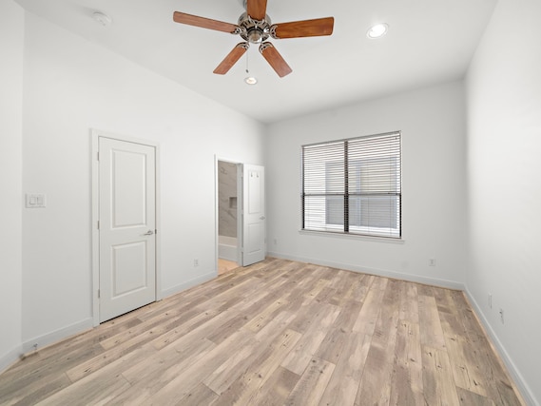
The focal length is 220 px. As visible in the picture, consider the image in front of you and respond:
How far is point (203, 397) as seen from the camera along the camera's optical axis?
149 centimetres

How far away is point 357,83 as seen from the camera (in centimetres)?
324

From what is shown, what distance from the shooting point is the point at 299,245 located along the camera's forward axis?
4654 mm

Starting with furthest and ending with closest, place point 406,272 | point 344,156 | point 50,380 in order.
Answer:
point 344,156, point 406,272, point 50,380

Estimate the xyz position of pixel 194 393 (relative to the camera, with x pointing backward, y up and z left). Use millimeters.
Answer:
(-1533, -1326, 528)

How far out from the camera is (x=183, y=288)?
10.8 feet

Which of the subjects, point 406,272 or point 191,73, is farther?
point 406,272

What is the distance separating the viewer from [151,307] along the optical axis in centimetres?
280

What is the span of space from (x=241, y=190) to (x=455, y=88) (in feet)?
12.4

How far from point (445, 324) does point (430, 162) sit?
7.49 ft

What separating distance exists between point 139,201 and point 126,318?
4.53ft

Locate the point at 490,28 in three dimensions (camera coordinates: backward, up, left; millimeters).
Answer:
(-2043, 1663, -2091)

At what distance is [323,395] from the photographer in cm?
149

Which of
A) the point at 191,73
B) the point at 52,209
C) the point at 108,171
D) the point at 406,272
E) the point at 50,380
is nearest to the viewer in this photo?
the point at 50,380

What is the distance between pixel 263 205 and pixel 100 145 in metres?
3.02

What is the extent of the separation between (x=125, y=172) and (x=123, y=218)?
0.55m

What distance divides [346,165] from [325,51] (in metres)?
2.12

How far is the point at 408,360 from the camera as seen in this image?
1801mm

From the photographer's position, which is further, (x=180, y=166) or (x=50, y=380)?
(x=180, y=166)

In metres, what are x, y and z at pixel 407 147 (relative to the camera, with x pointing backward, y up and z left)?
(-3.52, 0.90, -2.23)

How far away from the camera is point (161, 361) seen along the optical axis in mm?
1843

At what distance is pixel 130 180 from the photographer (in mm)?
2719
